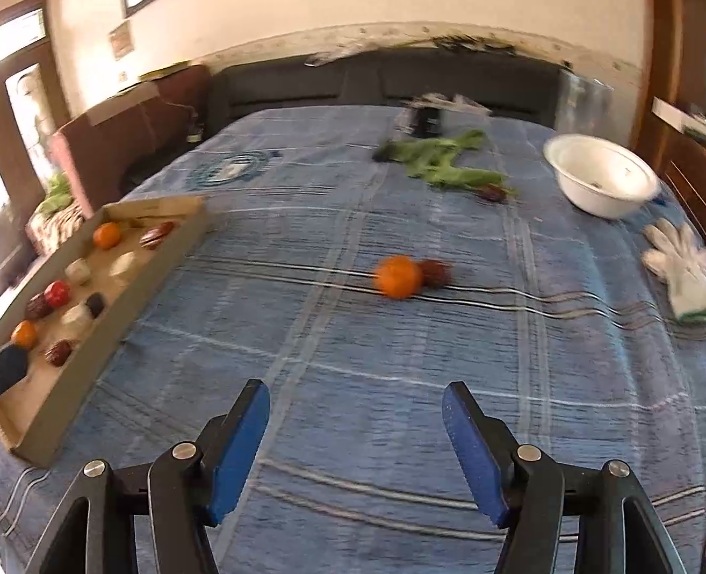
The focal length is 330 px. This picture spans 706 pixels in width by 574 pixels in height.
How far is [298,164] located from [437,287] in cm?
29.6

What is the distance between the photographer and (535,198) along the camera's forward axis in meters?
0.32

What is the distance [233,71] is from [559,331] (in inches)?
71.75

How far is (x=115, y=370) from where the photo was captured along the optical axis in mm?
205

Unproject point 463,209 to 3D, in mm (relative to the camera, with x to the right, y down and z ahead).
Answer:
(110, -78, 311)

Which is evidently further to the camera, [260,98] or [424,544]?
[260,98]

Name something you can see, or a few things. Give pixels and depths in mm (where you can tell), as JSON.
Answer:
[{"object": "white glove", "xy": [685, 273]}, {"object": "orange", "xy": [398, 277], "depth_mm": 224}, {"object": "dark date", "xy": [436, 273], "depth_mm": 236}, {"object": "white bowl", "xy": [602, 177], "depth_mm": 324}, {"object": "tray", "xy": [70, 402]}]

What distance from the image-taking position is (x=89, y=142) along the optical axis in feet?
3.39

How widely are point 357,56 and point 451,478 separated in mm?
1466

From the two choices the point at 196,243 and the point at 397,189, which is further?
the point at 397,189

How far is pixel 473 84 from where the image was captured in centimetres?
103.4

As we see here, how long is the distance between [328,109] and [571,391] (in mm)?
687

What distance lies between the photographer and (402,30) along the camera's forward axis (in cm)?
115.0

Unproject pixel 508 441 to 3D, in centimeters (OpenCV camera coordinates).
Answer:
(4.4, 4.3, 7.9)

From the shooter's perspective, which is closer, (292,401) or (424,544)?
(424,544)

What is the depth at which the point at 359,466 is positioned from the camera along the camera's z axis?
153 mm

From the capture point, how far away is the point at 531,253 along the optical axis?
255 millimetres

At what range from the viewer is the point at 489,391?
17.7 cm
